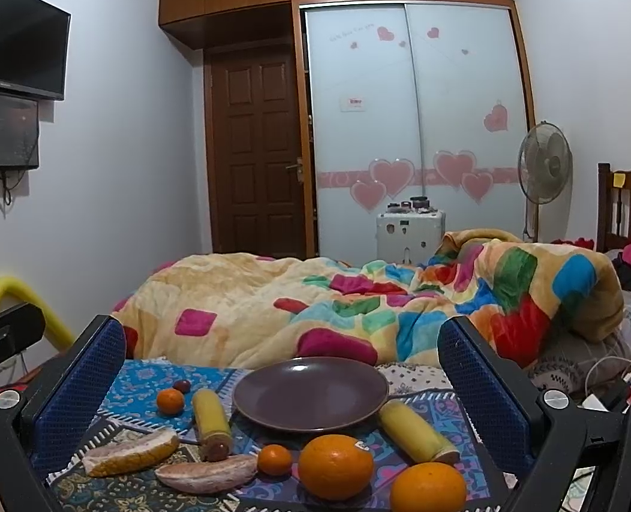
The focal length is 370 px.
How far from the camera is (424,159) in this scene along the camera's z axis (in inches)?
86.14

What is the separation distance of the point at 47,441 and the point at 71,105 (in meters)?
1.896

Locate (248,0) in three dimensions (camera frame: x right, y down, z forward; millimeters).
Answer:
(-426, -1714, 2045)

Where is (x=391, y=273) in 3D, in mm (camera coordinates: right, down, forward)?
(262, 63, 1265)

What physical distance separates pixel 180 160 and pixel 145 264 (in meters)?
0.942

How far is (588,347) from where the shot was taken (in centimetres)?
65.3

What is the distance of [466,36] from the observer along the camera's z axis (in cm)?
197.0

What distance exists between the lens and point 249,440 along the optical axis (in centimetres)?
37.5

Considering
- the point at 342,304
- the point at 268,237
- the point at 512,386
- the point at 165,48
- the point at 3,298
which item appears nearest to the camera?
the point at 512,386

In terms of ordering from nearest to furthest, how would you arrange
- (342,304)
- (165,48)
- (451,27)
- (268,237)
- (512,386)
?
(512,386) → (342,304) → (451,27) → (165,48) → (268,237)

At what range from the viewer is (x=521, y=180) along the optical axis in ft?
5.459

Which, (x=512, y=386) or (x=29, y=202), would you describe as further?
(x=29, y=202)

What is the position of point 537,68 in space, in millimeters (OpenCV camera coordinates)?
(1446, -1126, 1825)

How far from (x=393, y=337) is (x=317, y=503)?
498mm

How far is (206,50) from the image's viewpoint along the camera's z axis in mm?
2769

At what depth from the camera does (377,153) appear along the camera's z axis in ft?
7.311

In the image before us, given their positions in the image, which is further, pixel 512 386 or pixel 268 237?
pixel 268 237

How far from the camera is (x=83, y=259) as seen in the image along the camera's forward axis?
157.2 cm

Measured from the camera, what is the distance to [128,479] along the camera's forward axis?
28.4 cm

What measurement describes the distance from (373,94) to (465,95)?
602 mm

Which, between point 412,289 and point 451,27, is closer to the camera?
point 412,289

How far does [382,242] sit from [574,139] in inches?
49.29

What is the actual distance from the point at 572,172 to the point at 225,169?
256.6 centimetres
